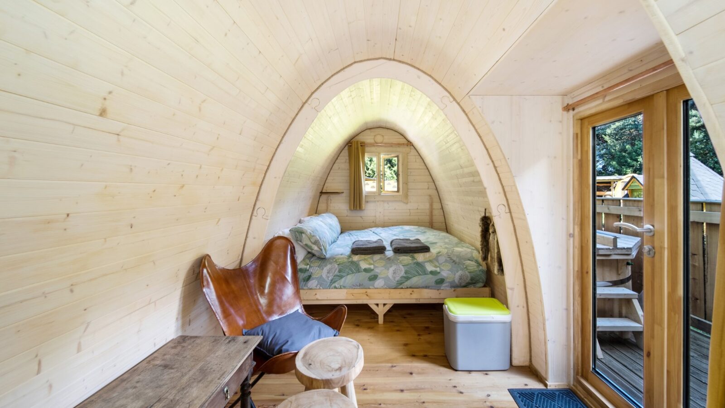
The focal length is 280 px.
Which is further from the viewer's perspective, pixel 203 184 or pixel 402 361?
pixel 402 361

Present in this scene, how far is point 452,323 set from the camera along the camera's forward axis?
226cm

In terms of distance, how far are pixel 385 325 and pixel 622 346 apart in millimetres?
1882

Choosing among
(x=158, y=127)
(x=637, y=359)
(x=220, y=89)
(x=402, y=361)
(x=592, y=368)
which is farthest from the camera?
(x=402, y=361)

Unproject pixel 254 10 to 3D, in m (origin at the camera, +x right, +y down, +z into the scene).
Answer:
(-0.46, -0.82, 1.20)

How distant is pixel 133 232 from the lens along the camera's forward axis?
1.21 meters

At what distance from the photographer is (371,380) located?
7.06 feet

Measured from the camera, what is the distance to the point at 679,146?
1.33 metres

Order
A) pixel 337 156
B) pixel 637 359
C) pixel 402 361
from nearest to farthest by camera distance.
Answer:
pixel 637 359, pixel 402 361, pixel 337 156

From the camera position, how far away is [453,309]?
7.47 ft

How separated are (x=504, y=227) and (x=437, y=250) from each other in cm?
95

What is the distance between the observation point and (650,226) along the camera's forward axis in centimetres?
145

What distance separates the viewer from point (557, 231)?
201cm

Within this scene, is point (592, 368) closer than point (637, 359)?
No

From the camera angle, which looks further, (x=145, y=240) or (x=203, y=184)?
(x=203, y=184)

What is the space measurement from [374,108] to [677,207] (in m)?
3.13

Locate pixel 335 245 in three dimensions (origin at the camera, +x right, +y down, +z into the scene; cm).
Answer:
(-34, 50, 347)

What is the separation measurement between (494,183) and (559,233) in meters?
0.57

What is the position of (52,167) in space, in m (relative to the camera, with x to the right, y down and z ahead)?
(-0.91, -0.11, 0.83)

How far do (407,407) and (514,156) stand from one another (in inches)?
74.1

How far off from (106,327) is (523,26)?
7.28 feet

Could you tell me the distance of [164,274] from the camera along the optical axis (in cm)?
149

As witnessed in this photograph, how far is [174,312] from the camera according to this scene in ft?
5.29
